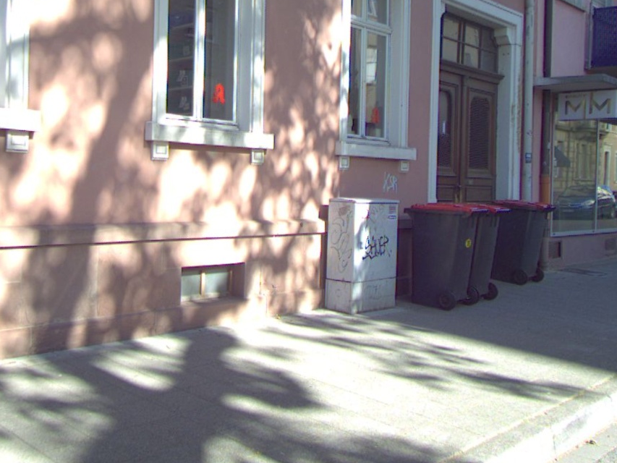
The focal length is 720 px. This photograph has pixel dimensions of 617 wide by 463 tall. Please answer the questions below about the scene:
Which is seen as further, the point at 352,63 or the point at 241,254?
the point at 352,63

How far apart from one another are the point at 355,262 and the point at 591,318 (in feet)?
8.44

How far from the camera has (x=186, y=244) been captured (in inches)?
231

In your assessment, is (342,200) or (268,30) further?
(342,200)

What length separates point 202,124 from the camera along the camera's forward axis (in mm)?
5948

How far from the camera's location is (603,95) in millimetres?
11580

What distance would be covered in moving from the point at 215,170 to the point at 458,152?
482 cm

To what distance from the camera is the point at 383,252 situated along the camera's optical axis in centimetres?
758

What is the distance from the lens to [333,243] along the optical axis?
7.36 m

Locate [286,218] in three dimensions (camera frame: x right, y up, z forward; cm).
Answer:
(-22, 11, 685)

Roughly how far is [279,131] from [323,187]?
884mm

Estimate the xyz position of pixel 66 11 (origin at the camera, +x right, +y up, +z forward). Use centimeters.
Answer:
(-172, 152, 488)

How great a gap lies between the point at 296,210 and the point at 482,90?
4.60 meters

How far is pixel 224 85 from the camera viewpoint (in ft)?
22.3

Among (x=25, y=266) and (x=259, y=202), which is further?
(x=259, y=202)

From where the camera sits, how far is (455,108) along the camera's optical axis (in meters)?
10.0

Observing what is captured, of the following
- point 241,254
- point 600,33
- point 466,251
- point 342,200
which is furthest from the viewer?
point 600,33

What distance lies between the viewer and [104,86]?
204 inches

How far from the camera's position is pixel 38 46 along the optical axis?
15.5 ft

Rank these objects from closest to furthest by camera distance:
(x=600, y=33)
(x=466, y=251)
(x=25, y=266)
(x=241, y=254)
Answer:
1. (x=25, y=266)
2. (x=241, y=254)
3. (x=466, y=251)
4. (x=600, y=33)

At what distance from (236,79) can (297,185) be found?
1186 millimetres

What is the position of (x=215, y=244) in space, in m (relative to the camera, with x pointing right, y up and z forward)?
(-0.79, -0.11, 6.13)

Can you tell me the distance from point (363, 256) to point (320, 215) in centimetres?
57
